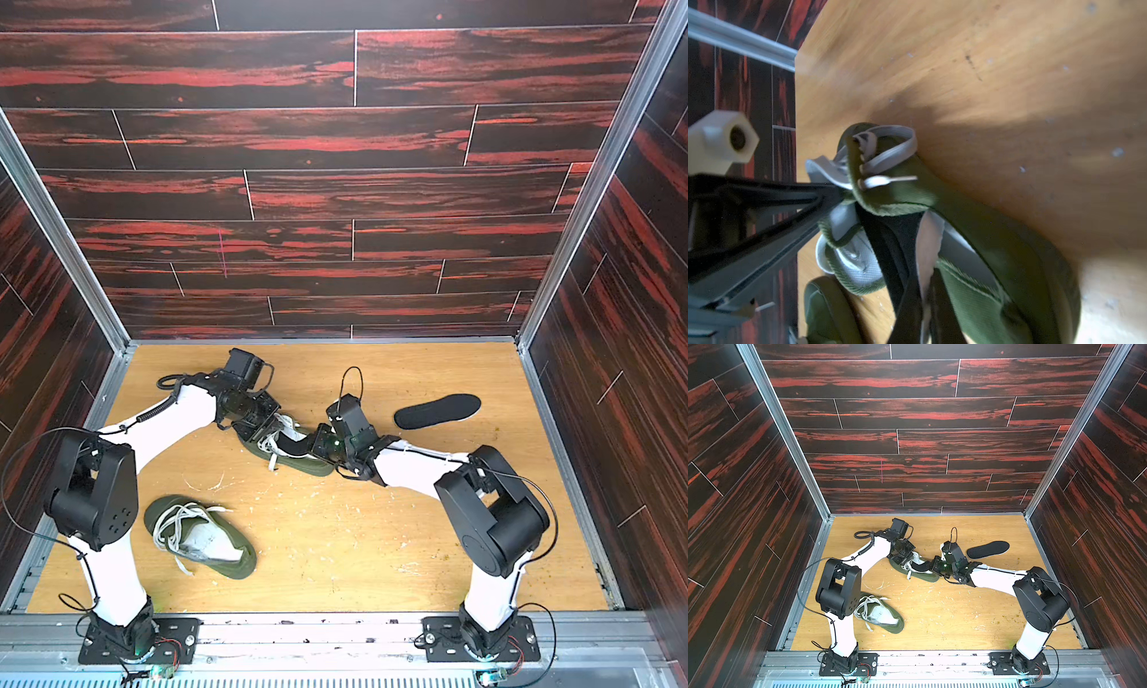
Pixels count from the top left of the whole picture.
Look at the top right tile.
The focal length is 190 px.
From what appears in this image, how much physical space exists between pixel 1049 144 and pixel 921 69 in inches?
5.32

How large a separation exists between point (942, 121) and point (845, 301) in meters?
0.29

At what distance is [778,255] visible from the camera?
125mm

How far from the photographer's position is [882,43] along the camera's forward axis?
0.24 metres

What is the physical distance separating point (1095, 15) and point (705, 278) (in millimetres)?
245

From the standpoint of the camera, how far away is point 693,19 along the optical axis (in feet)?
1.47

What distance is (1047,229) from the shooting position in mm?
119

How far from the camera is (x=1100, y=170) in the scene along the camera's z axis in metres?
0.10

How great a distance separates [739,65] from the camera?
1.680 feet

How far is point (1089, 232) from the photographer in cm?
10.6

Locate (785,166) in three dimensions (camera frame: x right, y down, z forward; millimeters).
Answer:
(-391, -16, 574)

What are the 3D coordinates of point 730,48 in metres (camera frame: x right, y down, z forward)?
(-0.484, -0.300, 0.500)

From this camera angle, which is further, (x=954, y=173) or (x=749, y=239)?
(x=954, y=173)

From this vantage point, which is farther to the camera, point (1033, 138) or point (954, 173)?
point (954, 173)

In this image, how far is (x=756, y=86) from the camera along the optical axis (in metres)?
0.53

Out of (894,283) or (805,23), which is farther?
(805,23)

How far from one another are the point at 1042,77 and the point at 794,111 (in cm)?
66.1
